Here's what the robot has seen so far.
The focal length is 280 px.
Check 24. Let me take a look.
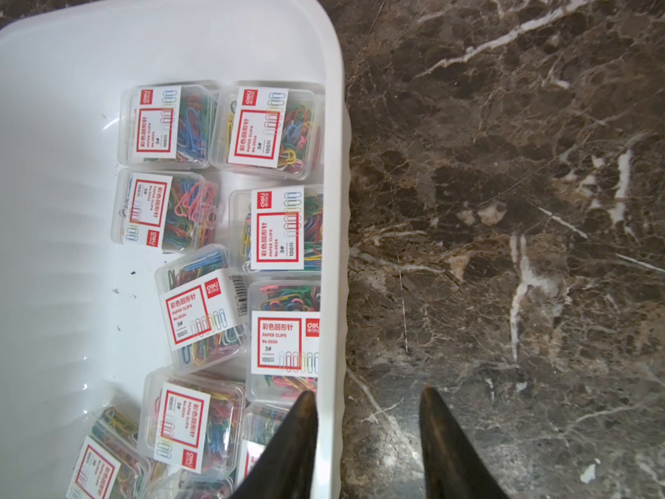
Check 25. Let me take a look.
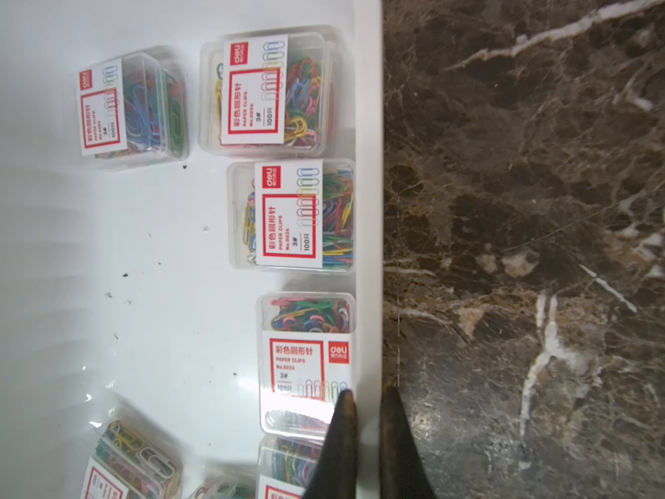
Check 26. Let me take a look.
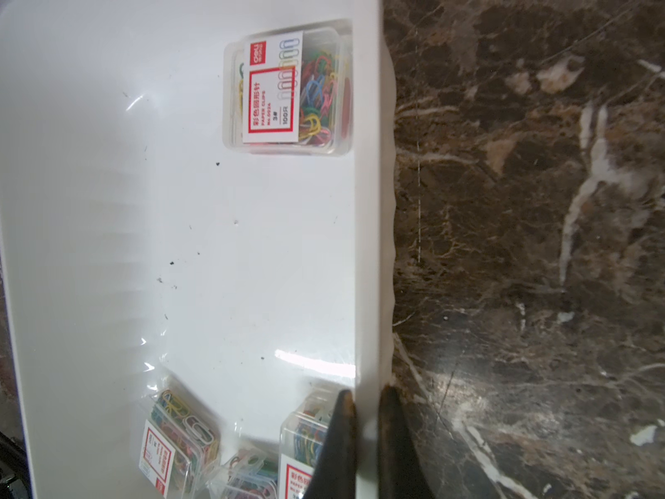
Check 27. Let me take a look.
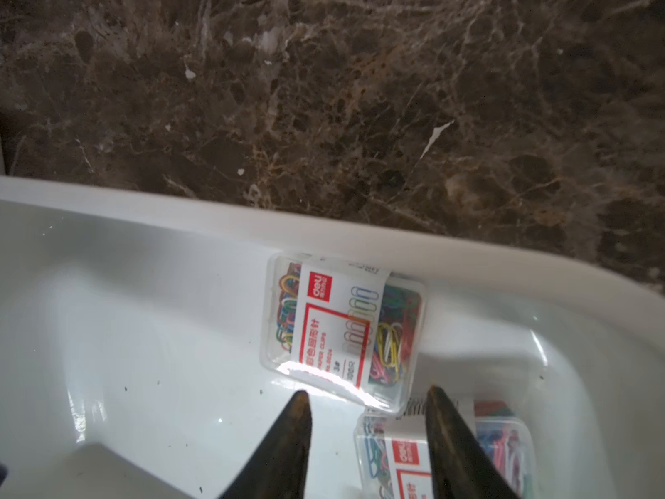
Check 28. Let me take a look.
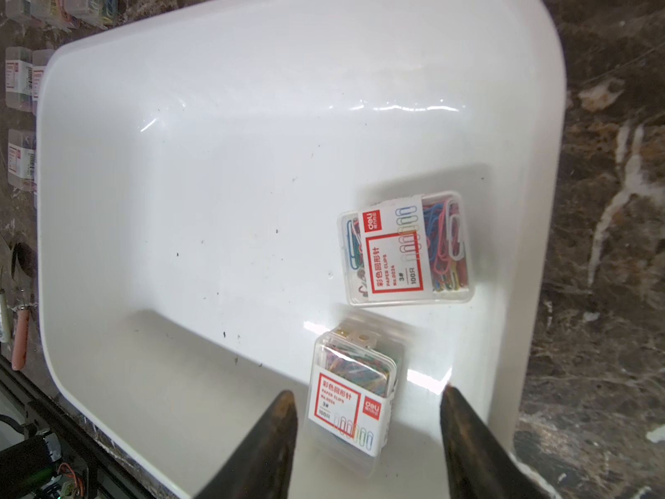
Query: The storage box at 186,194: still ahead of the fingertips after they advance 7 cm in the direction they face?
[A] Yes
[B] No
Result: A
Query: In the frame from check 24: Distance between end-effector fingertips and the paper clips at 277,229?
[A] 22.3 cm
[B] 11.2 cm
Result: B
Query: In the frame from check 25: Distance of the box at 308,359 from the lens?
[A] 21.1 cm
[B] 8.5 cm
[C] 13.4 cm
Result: C
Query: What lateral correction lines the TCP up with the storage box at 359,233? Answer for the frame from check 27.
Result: left 0.2 cm
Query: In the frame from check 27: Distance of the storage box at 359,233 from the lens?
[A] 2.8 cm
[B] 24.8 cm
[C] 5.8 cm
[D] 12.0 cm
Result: C
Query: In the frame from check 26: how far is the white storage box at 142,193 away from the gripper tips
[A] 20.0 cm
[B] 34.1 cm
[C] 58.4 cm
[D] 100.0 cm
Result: A
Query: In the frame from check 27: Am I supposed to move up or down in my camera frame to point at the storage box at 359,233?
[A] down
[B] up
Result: B
